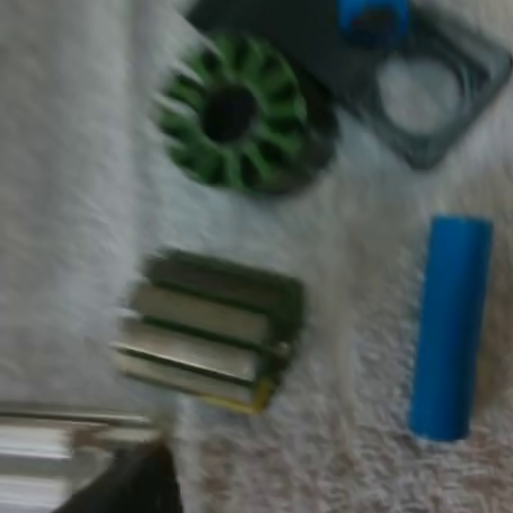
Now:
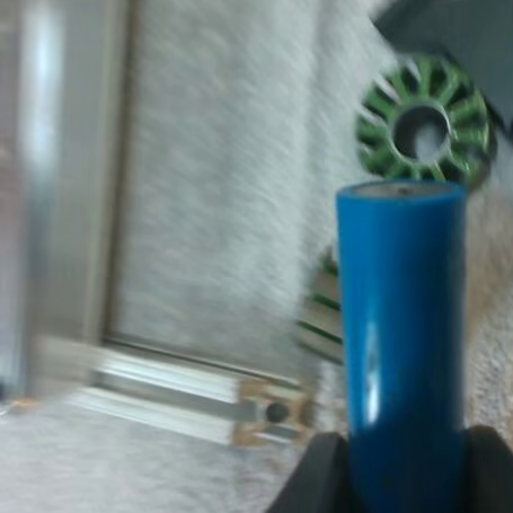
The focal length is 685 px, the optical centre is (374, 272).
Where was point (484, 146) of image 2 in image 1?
[301, 118]
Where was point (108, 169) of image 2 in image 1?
out of view
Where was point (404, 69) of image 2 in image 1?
[204, 49]
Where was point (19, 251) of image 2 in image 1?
out of view
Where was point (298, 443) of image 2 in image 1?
hidden
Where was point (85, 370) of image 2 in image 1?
out of view
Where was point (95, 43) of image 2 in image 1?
out of view
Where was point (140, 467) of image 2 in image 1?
out of view
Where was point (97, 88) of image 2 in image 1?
out of view
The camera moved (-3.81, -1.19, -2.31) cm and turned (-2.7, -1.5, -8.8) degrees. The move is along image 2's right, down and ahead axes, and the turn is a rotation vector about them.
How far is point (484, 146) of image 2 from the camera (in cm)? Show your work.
Match in image 1: (301, 118)
Lens distortion: small
With the camera's turn undone = (301, 118) rotated by (2.7, 1.5, 8.8) degrees = (345, 76)
Shift in x = 345 - 484 = -139 px
Pixels from centre = 345 - 374 = -29 px
Depth = (focal length * move right - pixels from centre * move ahead) / shift = (685 * (-3.81) - (-29) * (-2.31)) / (-139) = (-2609.85 - 66.99) / (-139) = -2676.84 / (-139) = 19.3 cm
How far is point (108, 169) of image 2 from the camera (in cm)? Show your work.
Match in image 1: out of view, so can't triangulate
Estimated depth: about 25.2 cm
